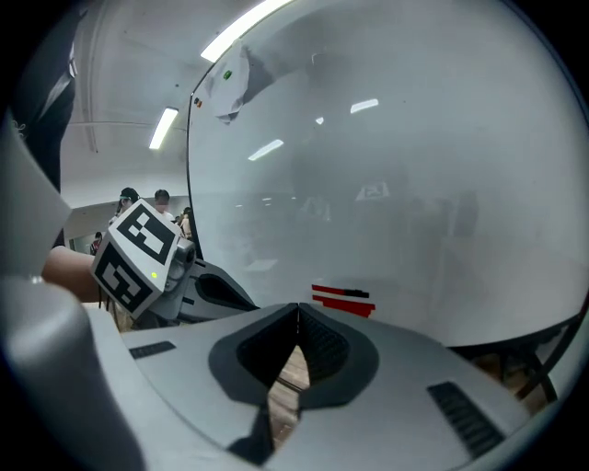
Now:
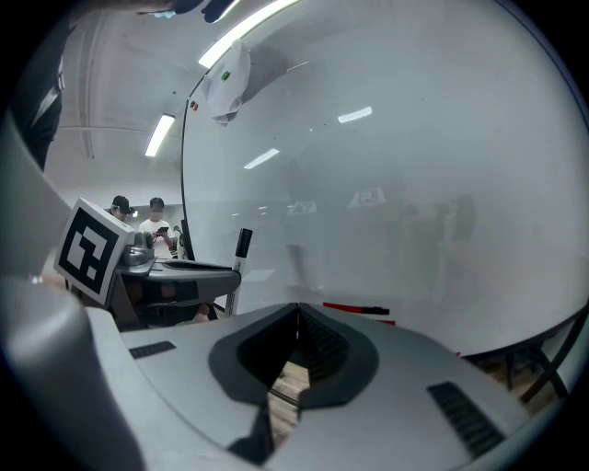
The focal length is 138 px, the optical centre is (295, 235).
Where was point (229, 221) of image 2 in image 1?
[233, 212]
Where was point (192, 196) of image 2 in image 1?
[197, 188]
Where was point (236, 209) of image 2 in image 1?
[239, 200]
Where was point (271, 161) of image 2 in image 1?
[276, 153]
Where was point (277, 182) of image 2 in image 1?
[281, 175]
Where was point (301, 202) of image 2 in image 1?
[304, 195]
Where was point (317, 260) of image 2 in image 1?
[318, 251]
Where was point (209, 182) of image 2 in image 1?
[214, 175]
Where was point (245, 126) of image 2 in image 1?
[249, 119]
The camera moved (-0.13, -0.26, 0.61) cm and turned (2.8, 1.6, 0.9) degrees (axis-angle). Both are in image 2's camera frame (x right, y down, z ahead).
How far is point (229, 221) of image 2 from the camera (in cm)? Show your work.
Same point in image 1: (233, 212)
Lens distortion: small
With the camera's turn undone = (233, 212) rotated by (-2.8, -1.6, -0.9) degrees = (228, 220)
Disparity in x = 228 - 229 = -1 px, too small to triangulate
Depth by eye ≈ 28.2 cm
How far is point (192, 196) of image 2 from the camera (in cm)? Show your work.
Same point in image 1: (197, 188)
Lens distortion: too large to triangulate
Depth by eye ≈ 37.7 cm
